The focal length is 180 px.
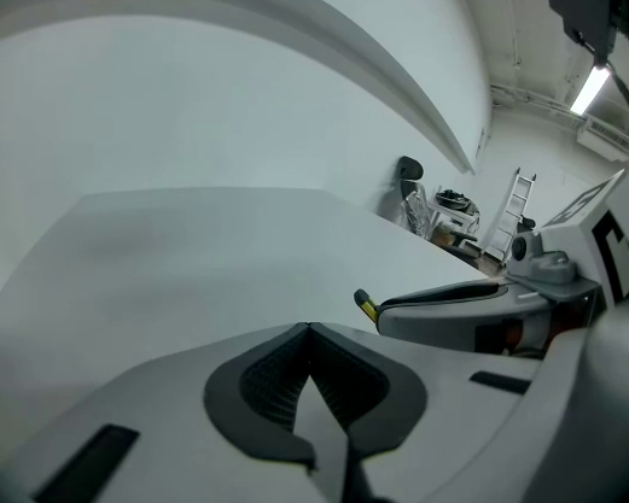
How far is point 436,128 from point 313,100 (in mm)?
1392

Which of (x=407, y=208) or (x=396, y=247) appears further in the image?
(x=407, y=208)

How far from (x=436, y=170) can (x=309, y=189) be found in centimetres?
169.8

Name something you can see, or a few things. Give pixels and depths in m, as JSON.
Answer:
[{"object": "clutter", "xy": [453, 203], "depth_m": 1.568}]

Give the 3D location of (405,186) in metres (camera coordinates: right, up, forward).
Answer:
(0.623, 0.436, 1.129)

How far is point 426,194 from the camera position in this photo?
5.802 feet

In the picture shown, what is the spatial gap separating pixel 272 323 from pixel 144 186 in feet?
2.021

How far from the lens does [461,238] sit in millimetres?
1281

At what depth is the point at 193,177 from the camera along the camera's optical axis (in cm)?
51.7

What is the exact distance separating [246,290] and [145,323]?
0.128 m

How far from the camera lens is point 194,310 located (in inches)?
7.23

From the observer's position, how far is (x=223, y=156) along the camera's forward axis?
21.30 inches

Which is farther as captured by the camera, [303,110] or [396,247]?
[303,110]

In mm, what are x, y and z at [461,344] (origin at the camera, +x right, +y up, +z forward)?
(83, -54, 83)

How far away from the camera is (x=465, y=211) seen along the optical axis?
64.71 inches

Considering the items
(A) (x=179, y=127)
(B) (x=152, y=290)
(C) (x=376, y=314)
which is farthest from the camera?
(A) (x=179, y=127)

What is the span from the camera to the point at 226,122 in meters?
0.483

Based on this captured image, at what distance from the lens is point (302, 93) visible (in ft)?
1.867
